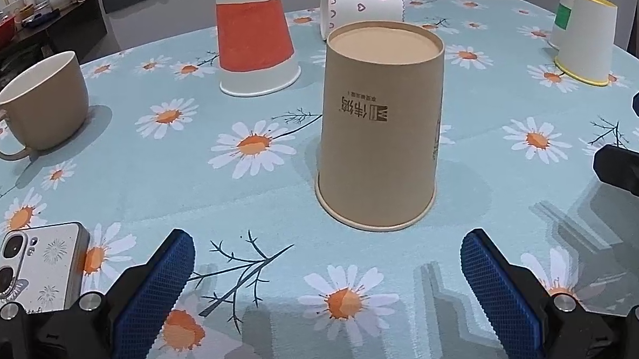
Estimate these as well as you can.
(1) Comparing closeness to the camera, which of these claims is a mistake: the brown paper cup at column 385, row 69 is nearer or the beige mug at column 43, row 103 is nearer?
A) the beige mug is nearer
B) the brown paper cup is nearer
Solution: A)
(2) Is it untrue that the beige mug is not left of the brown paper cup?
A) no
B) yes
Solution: B)
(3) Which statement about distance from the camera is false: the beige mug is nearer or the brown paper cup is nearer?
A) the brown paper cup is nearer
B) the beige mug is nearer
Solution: B)
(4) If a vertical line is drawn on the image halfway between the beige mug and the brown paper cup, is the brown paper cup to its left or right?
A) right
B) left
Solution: A)
